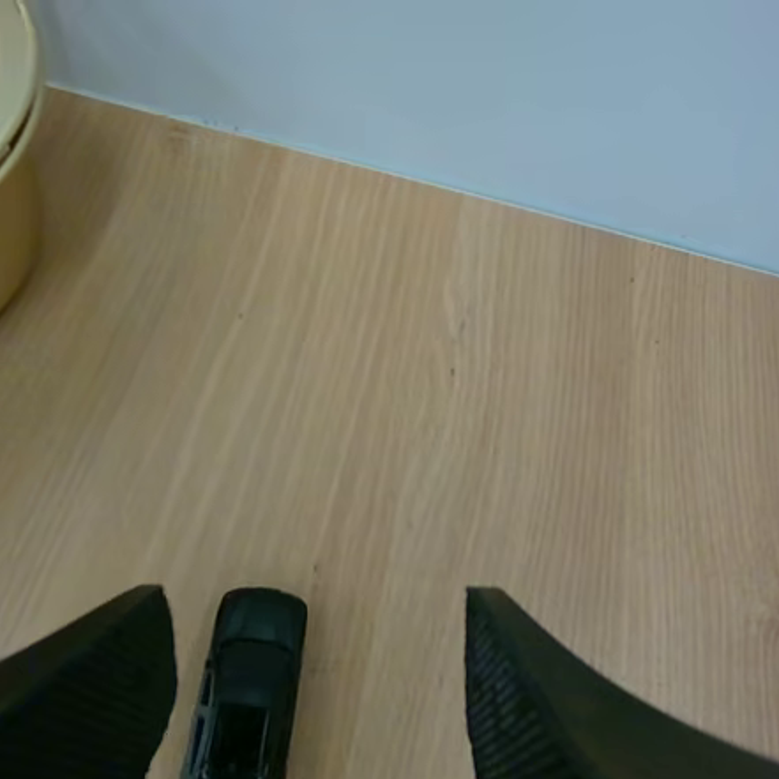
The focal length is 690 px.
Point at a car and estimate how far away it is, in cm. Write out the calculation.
Location: (234, 776)
Endpoints: (197, 704), (292, 723)
Apparent size = √((292 − 197)² + (723 − 704)²) = 97 px
True size ≈ 2.7 cm
Depth = focal length × true size ÷ apparent size = 690 × 2.7 ÷ 97 = 19.2 cm
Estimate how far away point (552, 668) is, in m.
0.090
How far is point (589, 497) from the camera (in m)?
0.252
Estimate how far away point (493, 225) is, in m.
0.305
